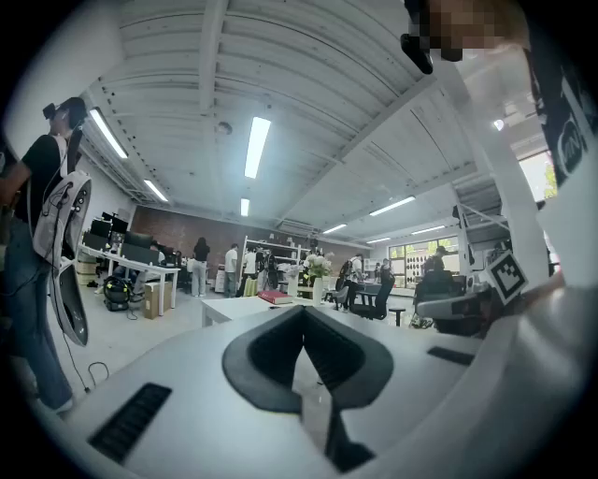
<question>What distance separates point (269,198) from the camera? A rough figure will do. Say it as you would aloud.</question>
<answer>three hundred eighty centimetres</answer>
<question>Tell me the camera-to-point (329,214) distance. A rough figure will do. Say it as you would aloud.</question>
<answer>four hundred fifty-two centimetres</answer>
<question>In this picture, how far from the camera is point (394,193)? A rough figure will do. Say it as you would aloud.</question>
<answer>two hundred ninety-five centimetres</answer>
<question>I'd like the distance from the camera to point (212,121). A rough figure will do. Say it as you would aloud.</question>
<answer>one hundred forty-three centimetres</answer>
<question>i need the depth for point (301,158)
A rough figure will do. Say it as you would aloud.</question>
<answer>two hundred thirty centimetres</answer>
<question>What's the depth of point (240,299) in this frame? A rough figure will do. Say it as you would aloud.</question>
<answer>ninety-four centimetres</answer>
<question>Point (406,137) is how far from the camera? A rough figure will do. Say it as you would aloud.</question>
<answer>one hundred fifty-one centimetres</answer>
